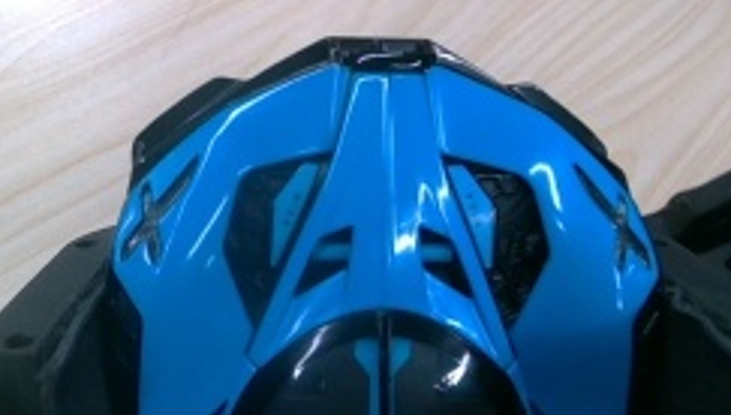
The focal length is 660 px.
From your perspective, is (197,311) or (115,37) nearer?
(197,311)

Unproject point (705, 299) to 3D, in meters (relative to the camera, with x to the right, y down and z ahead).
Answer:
(0.036, 0.010, 0.074)

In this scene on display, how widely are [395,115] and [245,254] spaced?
23 millimetres

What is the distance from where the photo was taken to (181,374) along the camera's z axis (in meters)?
0.068

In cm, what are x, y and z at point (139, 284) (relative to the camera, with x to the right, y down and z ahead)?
(-2.4, 0.8, 6.8)

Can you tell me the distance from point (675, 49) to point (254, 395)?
1.097 ft

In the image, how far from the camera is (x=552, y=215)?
0.244ft

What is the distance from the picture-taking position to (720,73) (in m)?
0.340

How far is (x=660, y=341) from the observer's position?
7.7 cm

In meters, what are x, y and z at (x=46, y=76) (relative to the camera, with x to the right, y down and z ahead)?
(-0.126, -0.052, 0.248)

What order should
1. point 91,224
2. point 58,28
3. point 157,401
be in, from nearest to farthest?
point 157,401
point 91,224
point 58,28

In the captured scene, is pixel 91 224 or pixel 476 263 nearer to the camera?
pixel 476 263

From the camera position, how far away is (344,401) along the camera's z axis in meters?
0.068

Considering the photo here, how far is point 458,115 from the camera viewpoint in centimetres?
7.6

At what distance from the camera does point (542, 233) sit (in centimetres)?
7.4

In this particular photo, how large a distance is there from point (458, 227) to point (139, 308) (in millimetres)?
36

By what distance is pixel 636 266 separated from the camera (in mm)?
75

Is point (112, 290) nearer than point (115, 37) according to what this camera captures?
Yes

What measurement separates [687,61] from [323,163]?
31.9 cm

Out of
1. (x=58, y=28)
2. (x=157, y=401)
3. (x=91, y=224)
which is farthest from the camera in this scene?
(x=58, y=28)

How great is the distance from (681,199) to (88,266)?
12.7cm

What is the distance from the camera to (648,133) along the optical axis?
309 millimetres
